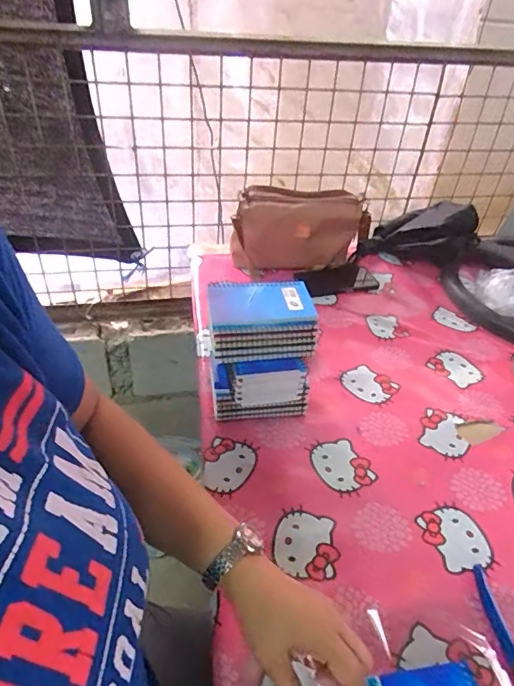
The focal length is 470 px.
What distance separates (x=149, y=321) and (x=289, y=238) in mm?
427

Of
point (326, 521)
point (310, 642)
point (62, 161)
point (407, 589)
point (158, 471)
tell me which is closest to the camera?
point (310, 642)

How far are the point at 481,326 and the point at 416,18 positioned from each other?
47.38 inches

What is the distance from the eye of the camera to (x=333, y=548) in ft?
1.74

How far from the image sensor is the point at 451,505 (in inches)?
23.05

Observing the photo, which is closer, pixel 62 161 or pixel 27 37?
pixel 27 37

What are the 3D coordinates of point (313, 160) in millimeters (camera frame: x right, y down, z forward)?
(118, -383, 991)

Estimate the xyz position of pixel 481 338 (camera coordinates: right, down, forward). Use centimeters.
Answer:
(40.3, -0.9, 84.8)

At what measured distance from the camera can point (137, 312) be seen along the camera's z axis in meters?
1.14

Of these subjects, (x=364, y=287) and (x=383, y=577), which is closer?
(x=383, y=577)

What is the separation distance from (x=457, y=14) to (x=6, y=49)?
1580 mm

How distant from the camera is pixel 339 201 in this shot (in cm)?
90.0

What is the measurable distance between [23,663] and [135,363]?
3.265 feet

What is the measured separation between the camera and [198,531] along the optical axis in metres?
0.42

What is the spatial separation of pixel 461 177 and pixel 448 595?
91.2 cm

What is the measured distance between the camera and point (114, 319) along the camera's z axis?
1144 millimetres

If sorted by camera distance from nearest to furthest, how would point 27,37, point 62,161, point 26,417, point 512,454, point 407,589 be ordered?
point 26,417 < point 407,589 < point 512,454 < point 27,37 < point 62,161

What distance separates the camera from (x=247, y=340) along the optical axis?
1.899 ft

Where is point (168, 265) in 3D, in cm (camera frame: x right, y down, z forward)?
(-20.4, -17.7, 108.1)

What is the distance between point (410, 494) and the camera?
0.59m

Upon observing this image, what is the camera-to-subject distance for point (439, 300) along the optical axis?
3.064ft

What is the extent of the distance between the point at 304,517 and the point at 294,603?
0.17m

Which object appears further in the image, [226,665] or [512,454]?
[512,454]
